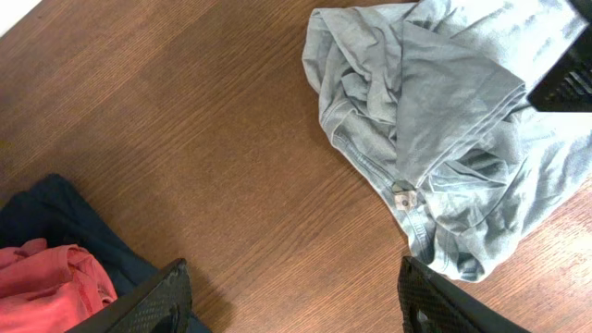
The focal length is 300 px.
Along the gripper's pointing direction, the dark garment seen at (x=48, y=213) lies ahead of the fingertips by 0.194 m.
Along the gripper's pointing direction, the cloth seen at (x=424, y=69) lies ahead of the fingertips by 0.230 m.
The lateral shift required before the jaws line up with the cloth seen at (x=424, y=69) is 0.123 m right.
